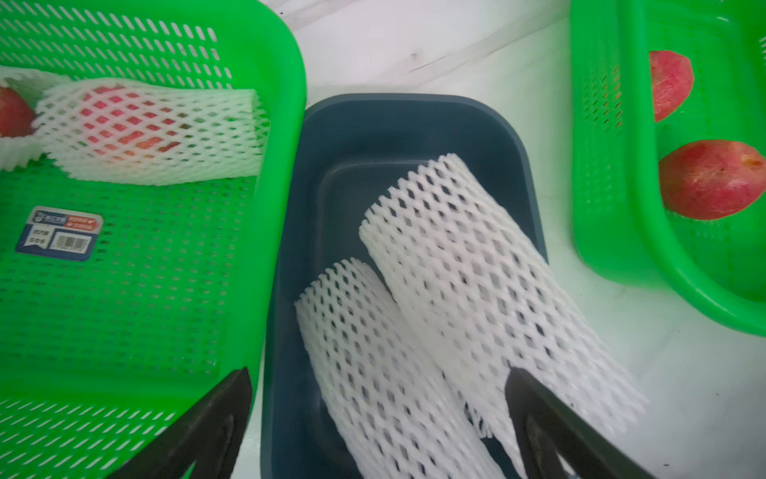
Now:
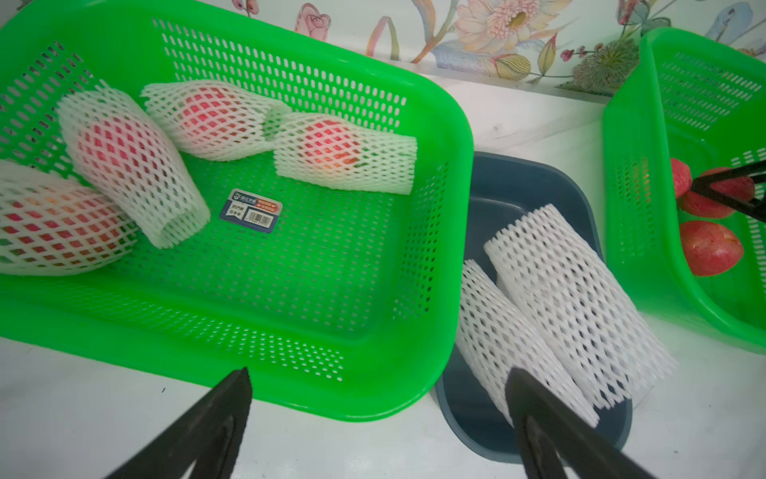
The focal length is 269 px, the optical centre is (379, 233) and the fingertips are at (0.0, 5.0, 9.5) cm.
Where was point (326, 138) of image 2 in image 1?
[98, 115]
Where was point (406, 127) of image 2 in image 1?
[240, 76]
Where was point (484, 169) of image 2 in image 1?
[369, 118]
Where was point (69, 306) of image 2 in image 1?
out of view
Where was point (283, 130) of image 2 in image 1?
[41, 114]
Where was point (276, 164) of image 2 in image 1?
[61, 166]
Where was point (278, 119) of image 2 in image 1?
[36, 99]
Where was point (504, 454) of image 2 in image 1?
out of view
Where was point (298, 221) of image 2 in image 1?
[128, 237]
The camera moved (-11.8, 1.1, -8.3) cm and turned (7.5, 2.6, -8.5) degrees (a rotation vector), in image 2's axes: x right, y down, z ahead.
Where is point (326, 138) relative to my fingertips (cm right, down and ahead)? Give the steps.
Match in image 1: (98, 115)
Lens distortion: small
With the camera's turn undone = (98, 115) rotated by (-7.5, -2.6, 8.5) degrees = (107, 111)
Shift in x = 107 - 326 = -219 px
Pixels from centre = 107 - 379 = -272 px
Depth = (focal length · move right - pixels from centre · move ahead) / shift = (269 · (-11.8) - (-272) · (-8.3)) / (-219) = (-3174.2 - 2257.6) / (-219) = -5431.8 / (-219) = 24.8 cm
Right of the camera ≈ -4.9 cm
Down from the camera ≈ -8.2 cm
Offset = (right, down, depth) - fingertips = (-4.9, -8.2, 24.8) - (0.0, 5.0, 9.5) = (-4.9, -13.2, 15.3) cm
Between the fingers? no
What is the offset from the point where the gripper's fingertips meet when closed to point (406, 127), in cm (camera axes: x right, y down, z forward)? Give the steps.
Match in image 1: (240, 76)
Lens distortion: small
With the camera's turn undone = (240, 76) rotated by (-7.5, -2.6, 8.5) degrees = (256, 99)
Shift in x = 256 - 406 = -150 px
Pixels from centre = 256 - 379 = -123 px
Depth = (focal length · move right - pixels from centre · move ahead) / shift = (269 · (-11.8) - (-123) · (-8.3)) / (-150) = (-3174.2 - 1020.9) / (-150) = -4195.1 / (-150) = 28.0 cm
Right of the camera ≈ 2.8 cm
Down from the camera ≈ -10.3 cm
Offset = (right, down, depth) - fingertips = (2.8, -10.3, 28.0) - (0.0, 5.0, 9.5) = (2.8, -15.3, 18.5) cm
Between the fingers? no
